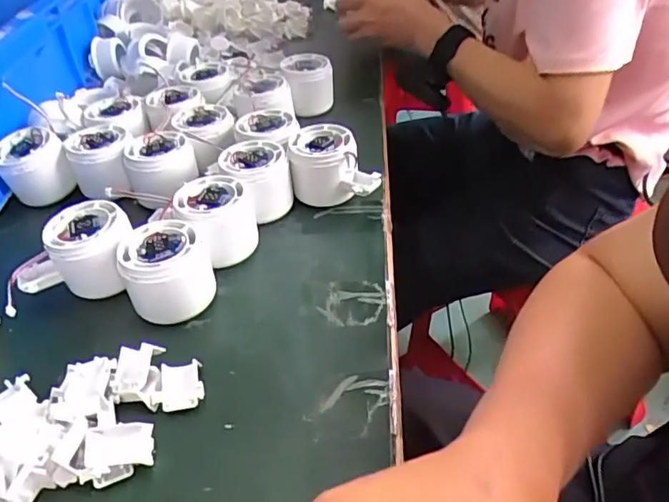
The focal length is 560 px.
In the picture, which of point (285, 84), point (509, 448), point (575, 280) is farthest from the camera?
point (285, 84)

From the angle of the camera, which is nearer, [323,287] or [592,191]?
[323,287]

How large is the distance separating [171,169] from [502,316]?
44.68 inches

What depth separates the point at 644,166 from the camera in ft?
2.387

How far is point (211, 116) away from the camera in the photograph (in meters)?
0.518

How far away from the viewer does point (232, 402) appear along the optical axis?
1.086 feet

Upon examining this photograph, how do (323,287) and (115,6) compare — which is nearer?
(323,287)

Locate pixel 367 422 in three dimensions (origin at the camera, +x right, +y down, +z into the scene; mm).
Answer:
(19, 96, 313)

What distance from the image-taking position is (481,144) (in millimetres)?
1035

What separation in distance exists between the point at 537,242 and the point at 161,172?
0.520 meters

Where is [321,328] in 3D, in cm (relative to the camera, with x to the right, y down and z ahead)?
(-0.8, 5.2, 37.2)

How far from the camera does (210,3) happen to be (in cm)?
80.5

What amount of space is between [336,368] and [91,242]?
0.616ft

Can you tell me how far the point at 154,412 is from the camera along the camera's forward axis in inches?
12.86

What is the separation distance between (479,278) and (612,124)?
0.963ft

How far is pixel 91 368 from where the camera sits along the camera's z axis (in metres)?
0.338

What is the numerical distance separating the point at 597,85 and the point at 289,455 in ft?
1.603

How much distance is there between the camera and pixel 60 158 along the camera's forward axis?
19.66 inches

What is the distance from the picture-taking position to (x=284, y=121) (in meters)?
0.506

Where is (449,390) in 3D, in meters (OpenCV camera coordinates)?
(0.107, 0.129, 0.521)

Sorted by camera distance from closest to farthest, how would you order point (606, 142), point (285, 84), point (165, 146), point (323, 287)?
point (323, 287)
point (165, 146)
point (285, 84)
point (606, 142)

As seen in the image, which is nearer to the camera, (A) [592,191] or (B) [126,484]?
(B) [126,484]

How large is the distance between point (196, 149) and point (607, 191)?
548 millimetres
